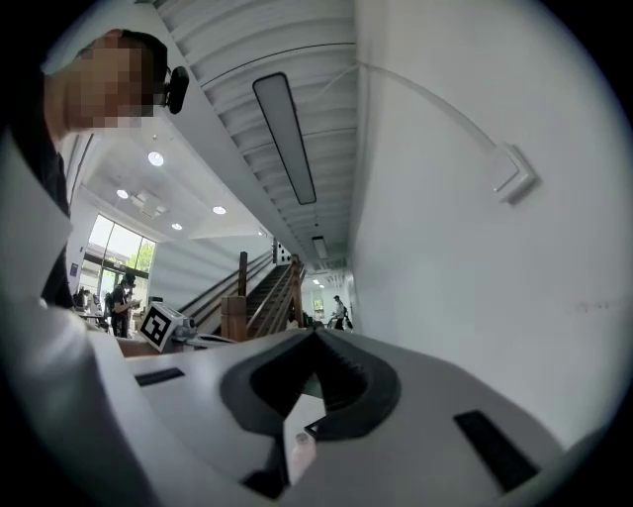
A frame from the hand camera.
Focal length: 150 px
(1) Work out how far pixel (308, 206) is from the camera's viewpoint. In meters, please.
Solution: 2.245 m
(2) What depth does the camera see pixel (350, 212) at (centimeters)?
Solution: 247.7 cm
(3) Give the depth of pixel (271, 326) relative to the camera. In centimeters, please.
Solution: 181.6 cm
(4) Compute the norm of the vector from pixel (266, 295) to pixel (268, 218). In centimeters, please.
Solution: 240.7 cm
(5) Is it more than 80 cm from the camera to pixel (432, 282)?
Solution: No
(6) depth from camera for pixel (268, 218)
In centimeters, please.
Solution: 204.2 cm
